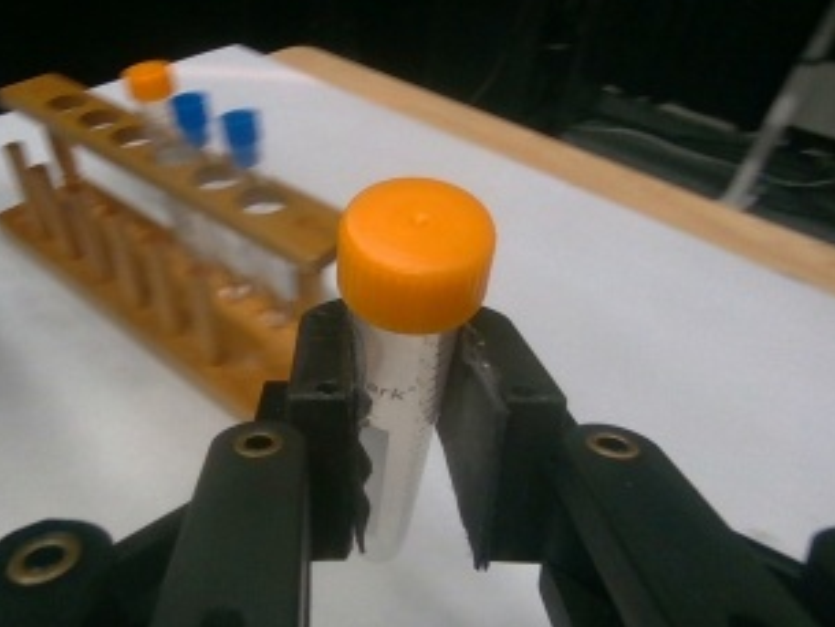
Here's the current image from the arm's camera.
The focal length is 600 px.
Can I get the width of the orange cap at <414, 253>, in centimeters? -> 1.7 centimeters
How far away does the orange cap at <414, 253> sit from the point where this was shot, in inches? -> 2.4 inches
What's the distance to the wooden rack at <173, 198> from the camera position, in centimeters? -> 27.3 centimeters
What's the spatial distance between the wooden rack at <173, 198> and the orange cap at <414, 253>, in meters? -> 0.233 meters
